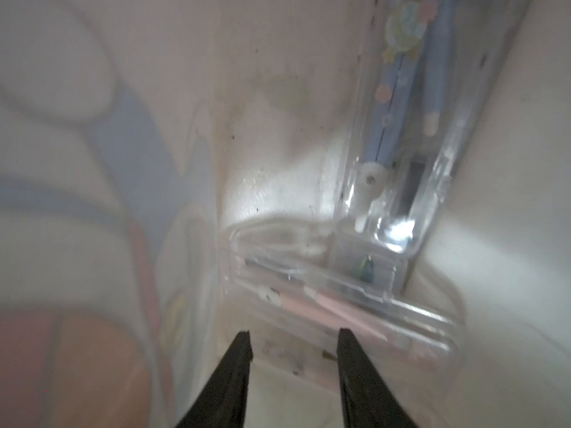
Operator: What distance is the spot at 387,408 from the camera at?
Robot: approximately 6.2 cm
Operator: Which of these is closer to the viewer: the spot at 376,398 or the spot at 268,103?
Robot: the spot at 376,398
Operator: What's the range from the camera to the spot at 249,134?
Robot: approximately 12.8 cm
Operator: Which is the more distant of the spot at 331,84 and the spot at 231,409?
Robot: the spot at 331,84
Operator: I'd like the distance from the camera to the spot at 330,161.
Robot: approximately 12.5 cm
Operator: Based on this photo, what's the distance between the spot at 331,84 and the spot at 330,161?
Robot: approximately 3.3 cm
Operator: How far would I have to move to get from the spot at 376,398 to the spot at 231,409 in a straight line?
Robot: approximately 4.1 cm
